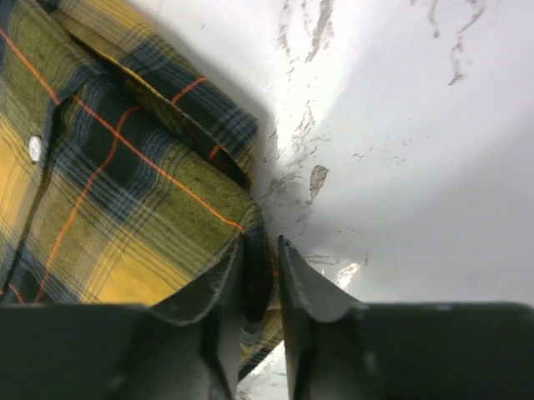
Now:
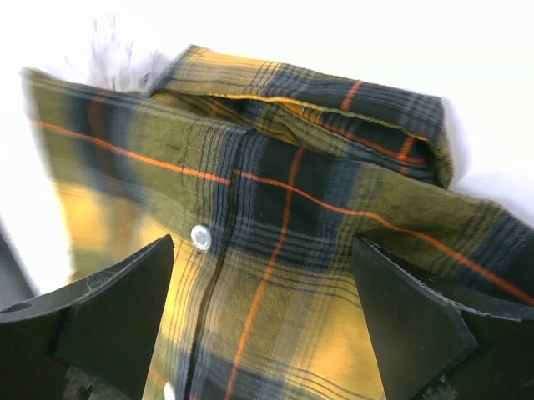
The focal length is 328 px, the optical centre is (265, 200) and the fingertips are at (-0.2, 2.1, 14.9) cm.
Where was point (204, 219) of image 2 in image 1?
[40, 132]
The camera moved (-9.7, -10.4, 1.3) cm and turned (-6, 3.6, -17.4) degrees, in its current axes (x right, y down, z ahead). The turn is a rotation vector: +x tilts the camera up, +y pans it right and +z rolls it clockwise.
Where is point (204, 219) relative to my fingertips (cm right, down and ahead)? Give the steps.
Same point in image 1: (40, 132)
Lens distortion: small
Without the rotation = (40, 132) rotated by (6, -3.6, 17.4) degrees = (38, 18)
Shift in y = 18 - 219 = -201 px
Pixels from centre = 18 - 200 = -182 px
Depth = (focal length × move down - pixels from centre × move ahead) / shift = (328 × (-10.4) - (-182) × 1.3) / (-201) = (-3411.2 - (-236.6)) / (-201) = -3174.6 / (-201) = 15.8 cm
Right of the camera = (x - centre x) × depth / focal length = (204 - 265) × 15.8 / 328 = -2.9 cm
Down from the camera = (y - centre y) × depth / focal length = (219 - 200) × 15.8 / 328 = 0.9 cm
From the fingertips = (right, down, depth) - fingertips = (-2.9, 0.9, 15.8) - (-0.2, 2.1, 14.9) = (-2.7, -1.2, 0.9) cm
Between the fingers? maybe
